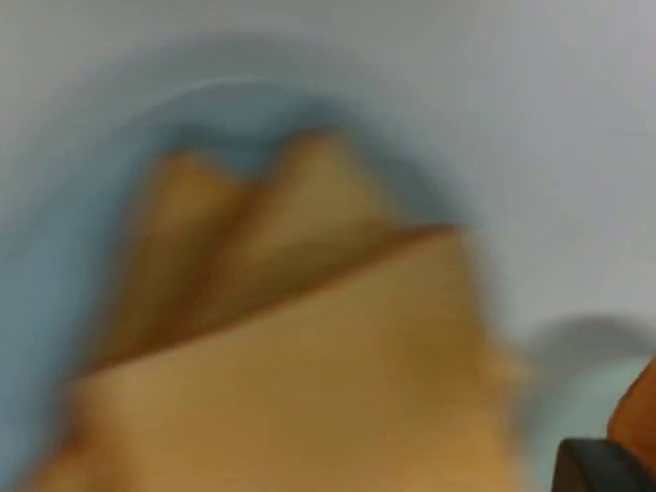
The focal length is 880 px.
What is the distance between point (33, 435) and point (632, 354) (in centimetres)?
25.9

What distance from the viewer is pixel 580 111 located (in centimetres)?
38.5

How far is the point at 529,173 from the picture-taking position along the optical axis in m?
0.362

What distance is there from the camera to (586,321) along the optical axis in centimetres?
37.4

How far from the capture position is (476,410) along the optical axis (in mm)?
231

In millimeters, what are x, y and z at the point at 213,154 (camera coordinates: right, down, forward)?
(-32, -26, 251)

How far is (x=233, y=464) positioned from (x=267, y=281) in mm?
52

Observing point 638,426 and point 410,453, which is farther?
point 410,453

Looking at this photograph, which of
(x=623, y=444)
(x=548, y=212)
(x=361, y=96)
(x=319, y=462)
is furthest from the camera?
(x=548, y=212)

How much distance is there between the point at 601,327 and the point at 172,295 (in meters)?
0.219

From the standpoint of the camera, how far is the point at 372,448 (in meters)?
0.210

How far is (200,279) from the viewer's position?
9.08 inches

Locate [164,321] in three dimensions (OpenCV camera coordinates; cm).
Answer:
(-4.2, 1.9, 22.6)

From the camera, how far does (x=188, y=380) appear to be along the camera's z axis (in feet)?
0.628

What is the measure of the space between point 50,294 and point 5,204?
2.6 cm

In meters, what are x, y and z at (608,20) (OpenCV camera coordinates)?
(0.125, -0.101, 0.403)

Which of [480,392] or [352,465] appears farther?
[480,392]

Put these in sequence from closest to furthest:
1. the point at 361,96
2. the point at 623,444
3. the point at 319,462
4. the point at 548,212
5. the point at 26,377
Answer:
the point at 623,444 → the point at 319,462 → the point at 26,377 → the point at 361,96 → the point at 548,212

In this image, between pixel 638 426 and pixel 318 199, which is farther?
pixel 318 199

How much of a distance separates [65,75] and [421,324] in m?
0.118

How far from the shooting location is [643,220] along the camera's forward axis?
40.7cm

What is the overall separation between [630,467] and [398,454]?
11.3 centimetres

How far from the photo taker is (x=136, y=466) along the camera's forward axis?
17.9 cm
